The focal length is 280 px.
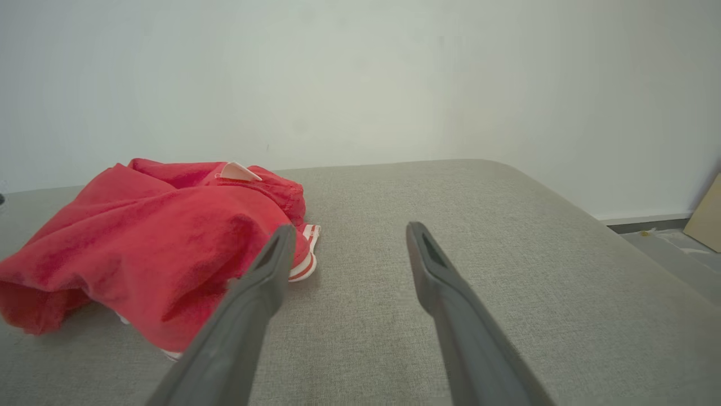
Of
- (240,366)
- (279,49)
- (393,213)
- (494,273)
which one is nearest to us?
(240,366)

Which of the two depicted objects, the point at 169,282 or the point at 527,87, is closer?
the point at 169,282

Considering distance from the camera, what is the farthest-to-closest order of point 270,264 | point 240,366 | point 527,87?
point 527,87 > point 270,264 > point 240,366

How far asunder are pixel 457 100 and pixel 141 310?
68.7 cm

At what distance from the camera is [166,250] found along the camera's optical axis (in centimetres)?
15.8

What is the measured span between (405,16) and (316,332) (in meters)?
0.618

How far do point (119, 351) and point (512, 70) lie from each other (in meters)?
0.799

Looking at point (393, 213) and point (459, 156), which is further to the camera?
point (459, 156)

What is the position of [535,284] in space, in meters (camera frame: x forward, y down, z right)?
(0.247, 0.055, 0.157)

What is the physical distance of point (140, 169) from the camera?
26.0 cm

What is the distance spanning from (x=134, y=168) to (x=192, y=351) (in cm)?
28.0

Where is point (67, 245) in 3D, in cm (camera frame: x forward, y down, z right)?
(16.2, 1.4, -18.0)

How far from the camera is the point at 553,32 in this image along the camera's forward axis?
58.1cm

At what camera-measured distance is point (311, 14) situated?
538mm

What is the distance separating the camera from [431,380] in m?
0.184

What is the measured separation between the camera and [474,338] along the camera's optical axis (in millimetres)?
65

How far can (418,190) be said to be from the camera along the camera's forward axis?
397 mm

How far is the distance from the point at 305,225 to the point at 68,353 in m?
0.213

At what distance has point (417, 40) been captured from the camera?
22.67 inches

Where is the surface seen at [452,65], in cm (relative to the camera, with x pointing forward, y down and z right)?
(60.4, -34.6, 20.0)

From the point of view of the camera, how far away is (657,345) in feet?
0.656

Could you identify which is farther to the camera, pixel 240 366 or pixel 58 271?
pixel 58 271

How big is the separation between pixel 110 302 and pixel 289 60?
566mm
